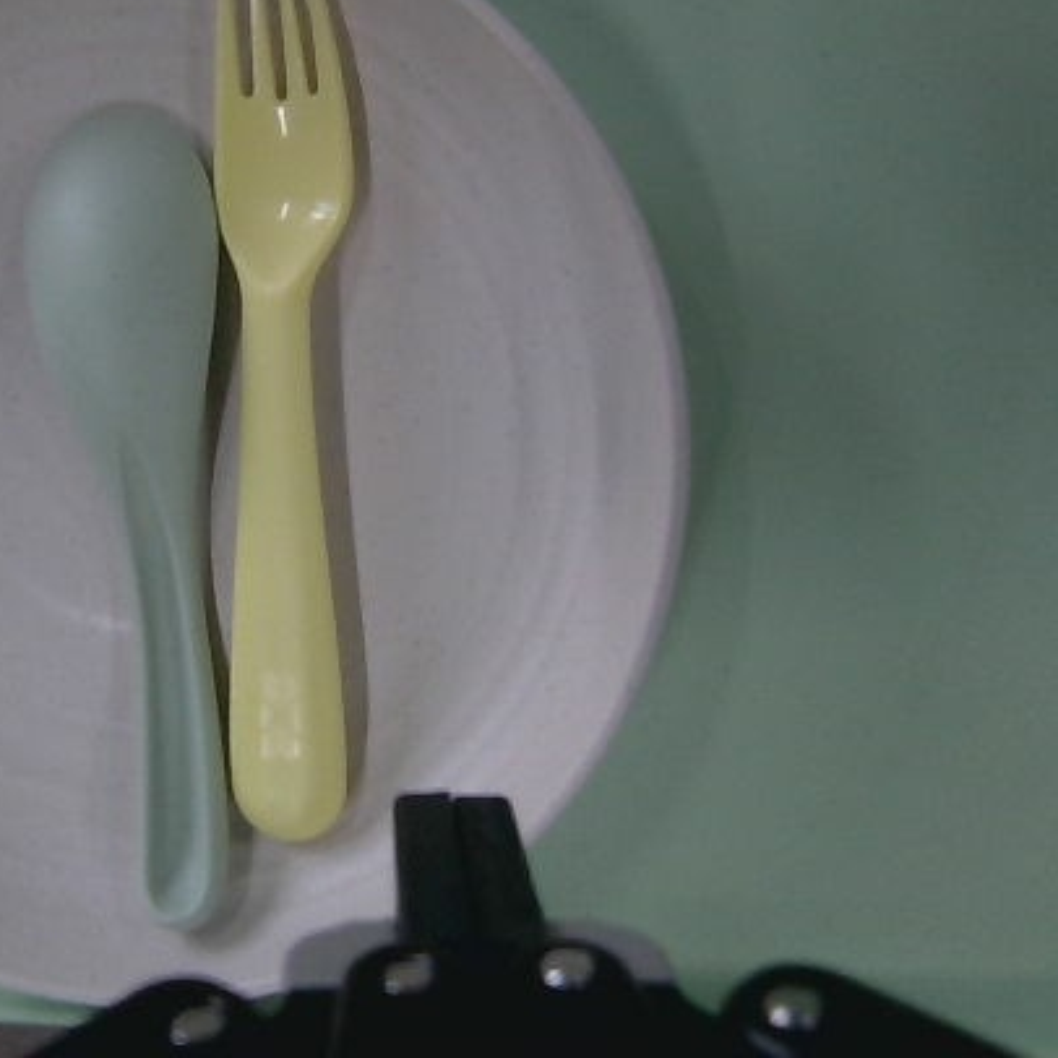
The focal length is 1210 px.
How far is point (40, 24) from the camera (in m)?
0.219
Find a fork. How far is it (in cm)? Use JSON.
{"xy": [285, 183], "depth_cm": 21.3}
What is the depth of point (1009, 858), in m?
0.223
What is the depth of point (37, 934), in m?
0.226
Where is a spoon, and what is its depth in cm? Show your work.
Pixel: (123, 230)
Opposite edges: (112, 105), (160, 919)
Span in pixels = √((160 − 112)² + (919 − 105)²) = 815 px
Physical span ≈ 15.0 cm
Depth = focal length × physical span / span in pixels = 1210 × 15.0 / 815 = 22.3 cm
